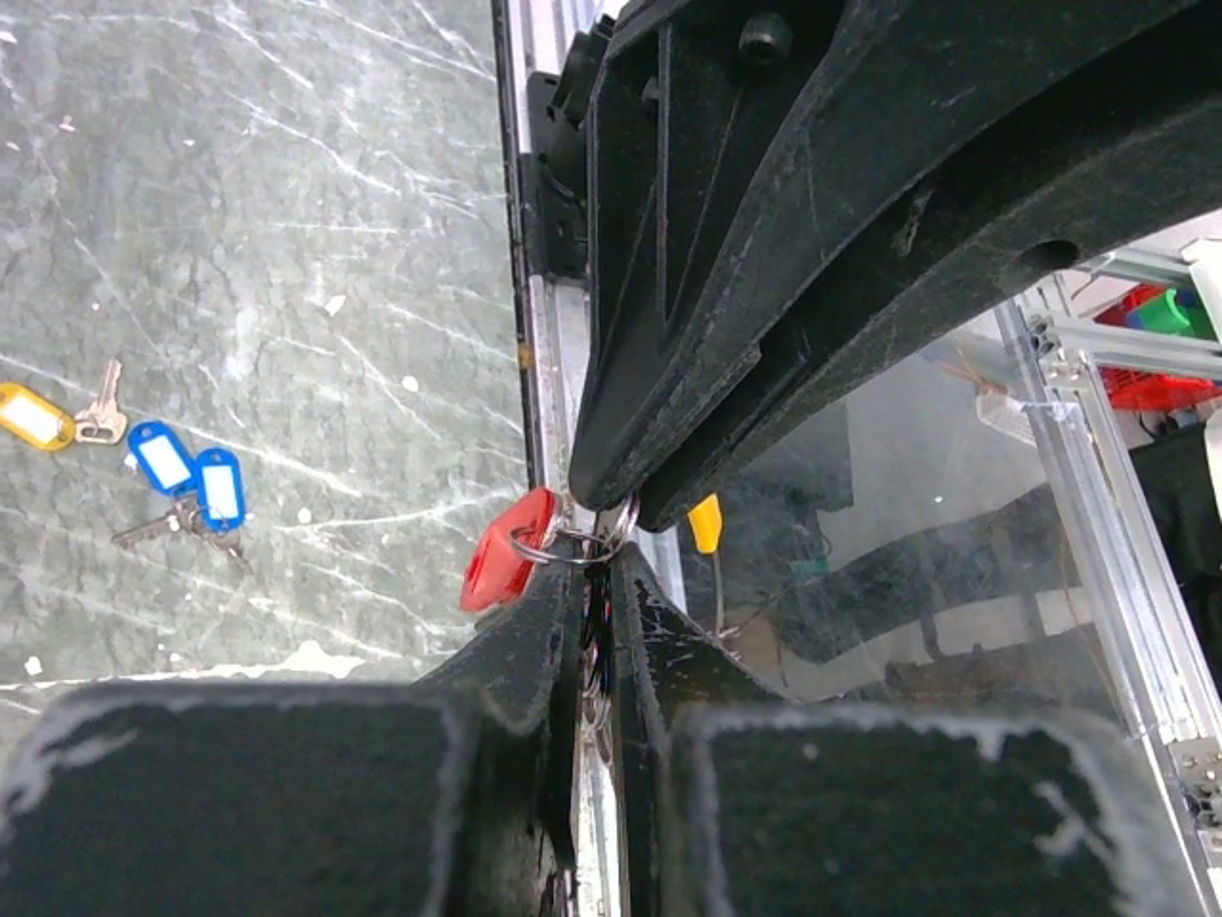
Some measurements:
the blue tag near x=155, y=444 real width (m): 0.02
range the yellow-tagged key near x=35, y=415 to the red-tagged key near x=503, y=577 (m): 0.38
